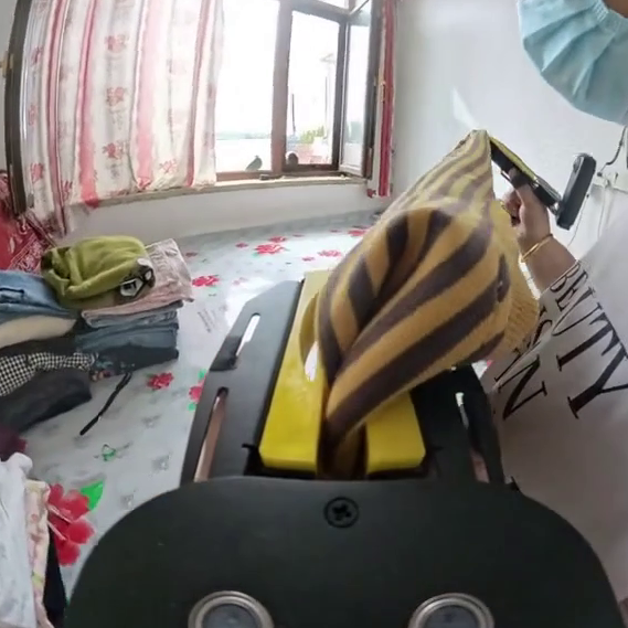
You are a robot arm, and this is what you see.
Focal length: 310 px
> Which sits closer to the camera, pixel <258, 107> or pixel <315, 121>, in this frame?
pixel <258, 107>
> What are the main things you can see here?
Folded clothes, striped knit fabric, flowered sheet, curtains, window, person
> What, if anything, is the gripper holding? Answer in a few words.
Yellow and dark striped knit fabric
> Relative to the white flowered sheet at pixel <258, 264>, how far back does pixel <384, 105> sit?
0.47 m
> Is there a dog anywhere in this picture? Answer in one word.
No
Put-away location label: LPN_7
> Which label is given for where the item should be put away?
The item should be put away at LPN_7.
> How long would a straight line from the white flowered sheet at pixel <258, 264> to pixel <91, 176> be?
1.41 m
